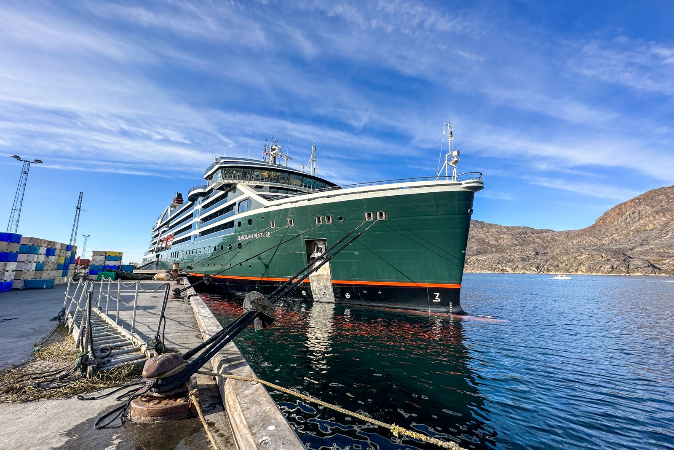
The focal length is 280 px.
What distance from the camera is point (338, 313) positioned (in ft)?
51.3

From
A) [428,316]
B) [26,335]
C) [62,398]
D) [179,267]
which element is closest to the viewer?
[62,398]

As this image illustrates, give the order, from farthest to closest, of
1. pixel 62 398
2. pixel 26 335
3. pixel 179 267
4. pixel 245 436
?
pixel 179 267, pixel 26 335, pixel 62 398, pixel 245 436

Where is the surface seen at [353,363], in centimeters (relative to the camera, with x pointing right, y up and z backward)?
(52, -429, -855)

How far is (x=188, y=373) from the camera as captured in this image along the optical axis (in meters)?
3.92

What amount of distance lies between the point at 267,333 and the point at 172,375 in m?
8.19

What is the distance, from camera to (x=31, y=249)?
20859 millimetres

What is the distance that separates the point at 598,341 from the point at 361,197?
13449mm

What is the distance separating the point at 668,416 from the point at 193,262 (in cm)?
3545

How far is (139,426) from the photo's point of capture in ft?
11.5

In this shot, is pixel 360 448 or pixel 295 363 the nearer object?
pixel 360 448

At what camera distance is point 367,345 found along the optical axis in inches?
408

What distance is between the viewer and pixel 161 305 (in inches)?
509

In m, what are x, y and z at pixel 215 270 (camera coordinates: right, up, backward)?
(-11.68, -4.41, -26.44)

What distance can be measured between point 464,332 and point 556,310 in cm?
1611

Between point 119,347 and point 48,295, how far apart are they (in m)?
18.3

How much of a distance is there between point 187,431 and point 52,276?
102 feet

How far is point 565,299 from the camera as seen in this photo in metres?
31.7

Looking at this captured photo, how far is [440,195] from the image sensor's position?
15.0m

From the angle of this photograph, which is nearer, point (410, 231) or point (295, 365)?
point (295, 365)

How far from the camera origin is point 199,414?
140 inches

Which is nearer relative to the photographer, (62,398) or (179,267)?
(62,398)

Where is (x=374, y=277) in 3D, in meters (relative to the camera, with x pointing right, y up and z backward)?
(2.31, -3.20, -16.84)
